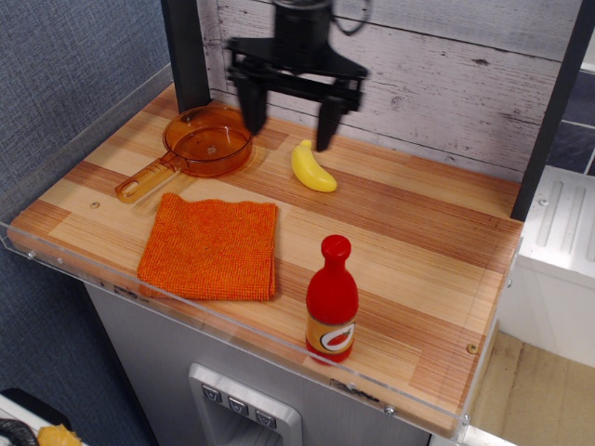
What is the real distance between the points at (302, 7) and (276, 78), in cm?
6.8
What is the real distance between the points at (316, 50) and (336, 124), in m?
0.05
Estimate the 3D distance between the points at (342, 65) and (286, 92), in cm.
4.5
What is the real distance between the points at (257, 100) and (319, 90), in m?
0.05
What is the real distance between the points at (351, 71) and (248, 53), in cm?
7.2
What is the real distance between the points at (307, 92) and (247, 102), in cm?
4.5
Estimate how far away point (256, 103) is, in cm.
41.6
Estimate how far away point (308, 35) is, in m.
0.36
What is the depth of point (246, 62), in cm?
40.1
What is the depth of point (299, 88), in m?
0.40
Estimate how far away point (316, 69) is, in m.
0.38
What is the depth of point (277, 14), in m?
0.36
